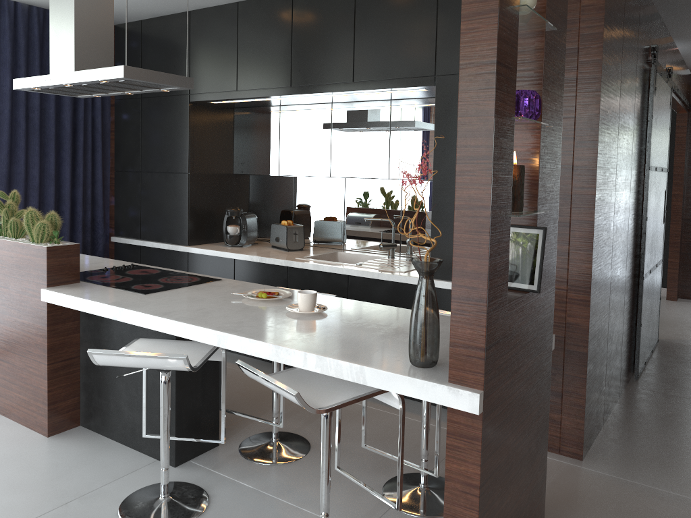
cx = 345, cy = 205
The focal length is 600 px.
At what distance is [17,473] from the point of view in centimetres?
264

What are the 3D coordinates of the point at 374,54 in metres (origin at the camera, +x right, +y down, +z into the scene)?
(0.18, -0.92, 3.61)

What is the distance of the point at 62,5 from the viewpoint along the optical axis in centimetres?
335

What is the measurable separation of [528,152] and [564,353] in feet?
4.36

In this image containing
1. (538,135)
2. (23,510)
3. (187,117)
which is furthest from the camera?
(187,117)

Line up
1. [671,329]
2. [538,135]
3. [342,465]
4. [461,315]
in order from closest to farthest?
1. [461,315]
2. [538,135]
3. [342,465]
4. [671,329]

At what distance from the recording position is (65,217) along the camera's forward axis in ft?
15.7

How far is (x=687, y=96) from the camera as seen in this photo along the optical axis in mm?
6402

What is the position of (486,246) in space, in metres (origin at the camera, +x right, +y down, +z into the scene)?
(0.39, 0.11, 1.67)

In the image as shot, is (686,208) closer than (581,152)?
No

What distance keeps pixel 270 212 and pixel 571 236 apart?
2.74m

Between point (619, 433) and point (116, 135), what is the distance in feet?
14.1

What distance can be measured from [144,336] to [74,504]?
28.8 inches

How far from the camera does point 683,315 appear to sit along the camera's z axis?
19.7 ft

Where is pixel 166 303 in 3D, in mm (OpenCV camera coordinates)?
(-800, 438, 2660)

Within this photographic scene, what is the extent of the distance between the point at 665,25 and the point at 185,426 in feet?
14.3

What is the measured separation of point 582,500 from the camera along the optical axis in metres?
2.53

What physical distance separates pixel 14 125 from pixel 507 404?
4.14 meters

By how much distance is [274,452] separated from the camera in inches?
112

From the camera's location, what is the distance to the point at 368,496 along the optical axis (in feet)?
8.28

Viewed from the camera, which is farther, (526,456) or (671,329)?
(671,329)

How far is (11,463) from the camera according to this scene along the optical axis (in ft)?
8.93
